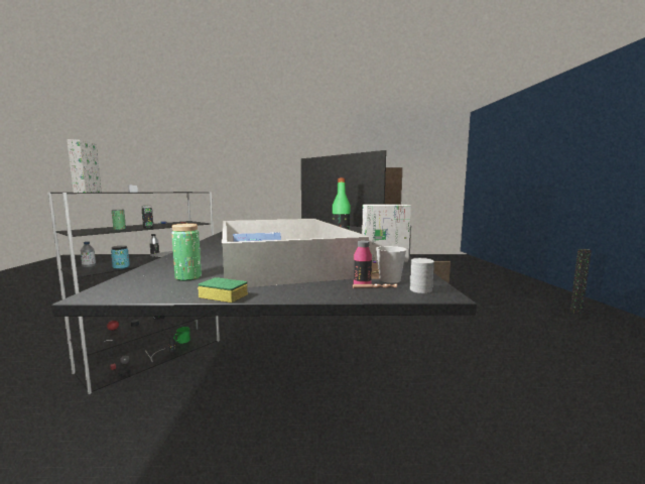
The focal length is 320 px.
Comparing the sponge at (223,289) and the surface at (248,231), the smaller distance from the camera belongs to the sponge at (223,289).
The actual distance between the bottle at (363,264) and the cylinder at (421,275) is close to 0.147 m.
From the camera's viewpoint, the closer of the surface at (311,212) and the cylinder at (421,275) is the cylinder at (421,275).
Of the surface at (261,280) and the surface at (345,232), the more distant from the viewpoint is the surface at (345,232).
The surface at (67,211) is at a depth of 1.641 m.
